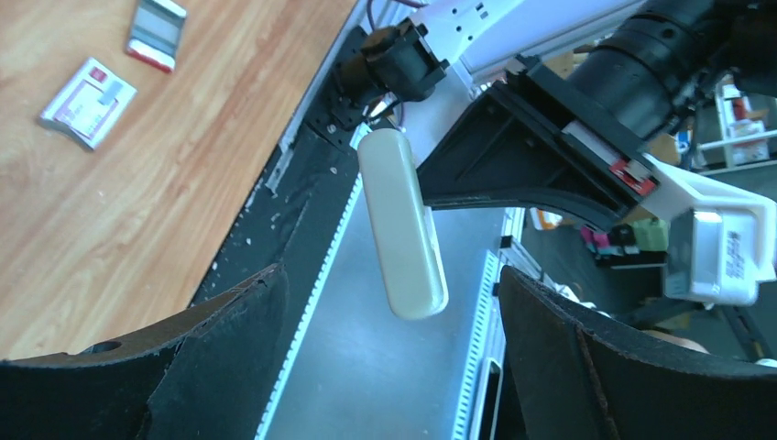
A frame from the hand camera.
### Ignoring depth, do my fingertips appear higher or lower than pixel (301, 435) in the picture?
higher

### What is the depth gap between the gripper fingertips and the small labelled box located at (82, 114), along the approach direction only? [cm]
roughly 18.5 cm

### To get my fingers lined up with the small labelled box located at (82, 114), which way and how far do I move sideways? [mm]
left by 251 mm

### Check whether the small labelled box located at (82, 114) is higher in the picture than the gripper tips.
yes

